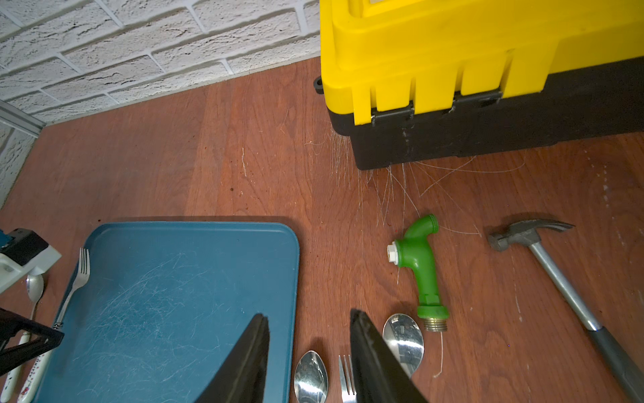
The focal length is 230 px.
I wonder if point (173, 203) is further away from the camera than the green hose fitting at (418, 265). Return a boolean. Answer: True
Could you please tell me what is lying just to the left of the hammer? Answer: A green pipe-like fitting is lying to the left of the hammer.
Find the real distance, not the image one, between the green hose fitting at (418, 265) and the hammer at (533, 241). Answer: 10.6 cm
Distance of the hammer at (533, 241) from the lens? Answer: 21.0 cm
Can you tell how far point (222, 243) is from the camera? Answer: 31.7 cm
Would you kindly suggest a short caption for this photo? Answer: Cutlery and tools on a wooden table
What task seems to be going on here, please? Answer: Picking up or sorting cutlery
